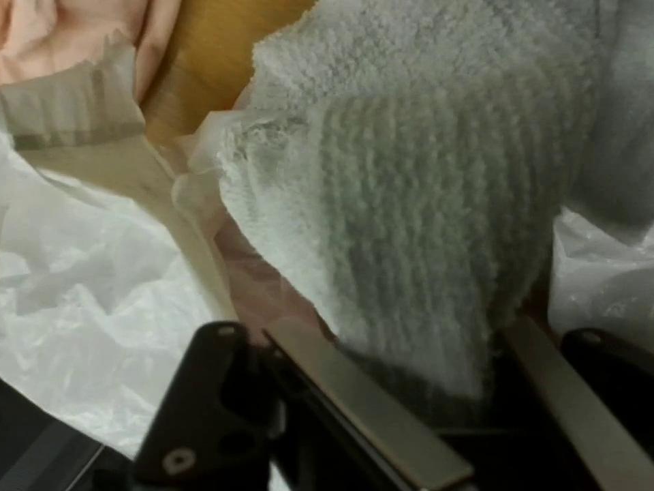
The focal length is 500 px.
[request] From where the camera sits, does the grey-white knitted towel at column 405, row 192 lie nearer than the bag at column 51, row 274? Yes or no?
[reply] Yes.
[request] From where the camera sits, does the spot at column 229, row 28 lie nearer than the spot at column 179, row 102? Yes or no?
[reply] Yes.
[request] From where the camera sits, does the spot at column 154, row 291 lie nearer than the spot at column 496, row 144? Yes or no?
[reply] No.
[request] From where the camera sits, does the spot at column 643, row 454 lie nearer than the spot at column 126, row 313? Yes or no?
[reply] Yes.
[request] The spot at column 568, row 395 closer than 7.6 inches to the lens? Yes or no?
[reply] Yes.
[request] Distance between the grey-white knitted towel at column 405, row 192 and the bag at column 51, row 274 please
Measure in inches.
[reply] 7.6 inches.
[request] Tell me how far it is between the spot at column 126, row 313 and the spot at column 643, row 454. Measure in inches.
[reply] 8.1 inches.
